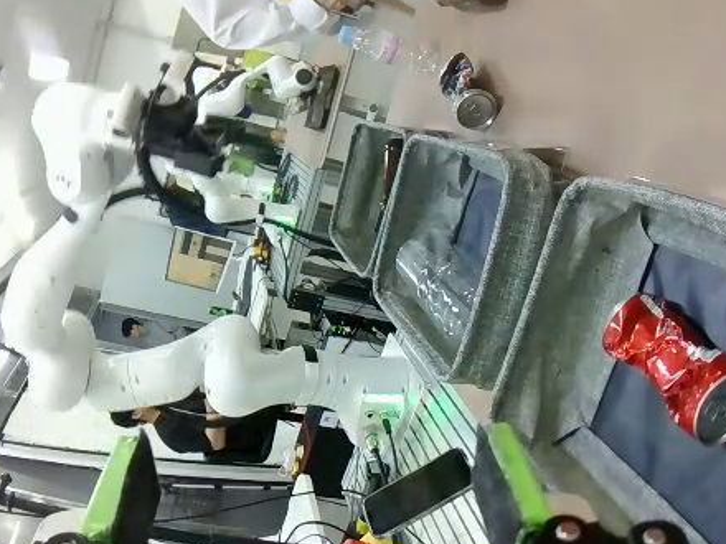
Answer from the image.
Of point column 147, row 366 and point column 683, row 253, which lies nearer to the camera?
Point column 683, row 253
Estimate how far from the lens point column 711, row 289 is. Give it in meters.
0.370 m
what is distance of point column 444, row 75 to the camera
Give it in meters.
0.819 m
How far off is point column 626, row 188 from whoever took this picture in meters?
0.378 m
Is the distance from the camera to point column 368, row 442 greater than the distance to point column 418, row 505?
Yes
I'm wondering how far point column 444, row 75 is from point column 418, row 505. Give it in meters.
0.600 m
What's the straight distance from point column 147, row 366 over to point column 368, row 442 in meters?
0.450 m
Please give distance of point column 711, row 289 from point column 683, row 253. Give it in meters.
0.040 m
